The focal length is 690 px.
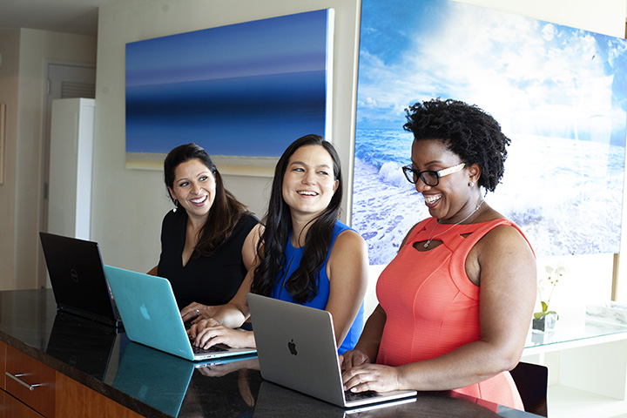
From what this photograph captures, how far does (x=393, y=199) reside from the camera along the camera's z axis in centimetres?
346

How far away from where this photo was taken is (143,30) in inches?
191

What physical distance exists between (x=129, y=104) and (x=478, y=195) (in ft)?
11.8

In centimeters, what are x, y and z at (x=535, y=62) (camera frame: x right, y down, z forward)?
(125, -82, 390)

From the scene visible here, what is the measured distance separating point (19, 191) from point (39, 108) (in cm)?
78

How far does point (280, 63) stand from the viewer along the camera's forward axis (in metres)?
3.66

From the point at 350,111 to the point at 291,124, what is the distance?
1.28 feet

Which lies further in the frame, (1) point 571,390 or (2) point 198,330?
(1) point 571,390

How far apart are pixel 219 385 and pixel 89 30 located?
5.27 meters

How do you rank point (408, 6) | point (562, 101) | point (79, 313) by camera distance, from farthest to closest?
point (562, 101) > point (408, 6) > point (79, 313)

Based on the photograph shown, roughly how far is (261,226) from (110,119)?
3.07 metres

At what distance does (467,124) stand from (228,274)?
1.11 m

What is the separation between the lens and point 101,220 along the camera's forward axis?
5375 mm

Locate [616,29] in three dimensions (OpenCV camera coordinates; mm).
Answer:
(1973, -1172, 4523)

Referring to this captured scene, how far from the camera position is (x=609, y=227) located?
4.50 meters

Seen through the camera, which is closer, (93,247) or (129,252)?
(93,247)

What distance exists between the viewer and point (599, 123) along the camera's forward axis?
4336 millimetres

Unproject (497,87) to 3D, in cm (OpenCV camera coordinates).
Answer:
(99, -66, 375)

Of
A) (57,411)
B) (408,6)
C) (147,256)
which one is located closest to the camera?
(57,411)

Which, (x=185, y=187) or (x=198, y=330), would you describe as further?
(x=185, y=187)

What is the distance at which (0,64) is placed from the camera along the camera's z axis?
21.3ft

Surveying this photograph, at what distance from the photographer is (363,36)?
129 inches

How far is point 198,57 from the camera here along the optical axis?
13.8 feet
